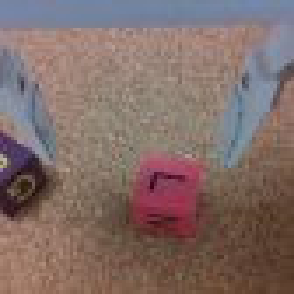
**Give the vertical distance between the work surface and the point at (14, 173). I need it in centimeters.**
3.3

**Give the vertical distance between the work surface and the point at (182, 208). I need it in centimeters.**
3.4

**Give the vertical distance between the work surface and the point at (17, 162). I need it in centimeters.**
3.5

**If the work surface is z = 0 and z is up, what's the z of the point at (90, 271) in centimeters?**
0.0

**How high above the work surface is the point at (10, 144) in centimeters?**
3.6

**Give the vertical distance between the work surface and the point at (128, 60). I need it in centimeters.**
0.0

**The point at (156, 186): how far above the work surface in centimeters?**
3.4

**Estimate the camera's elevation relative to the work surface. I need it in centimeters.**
21.7

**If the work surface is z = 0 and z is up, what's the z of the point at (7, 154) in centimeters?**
3.6

